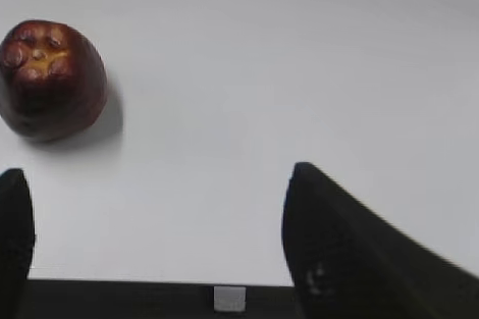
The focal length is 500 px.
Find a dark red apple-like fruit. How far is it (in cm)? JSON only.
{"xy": [48, 84], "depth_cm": 26.2}
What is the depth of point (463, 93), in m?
0.346
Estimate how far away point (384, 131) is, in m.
0.333
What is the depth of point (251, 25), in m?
0.363
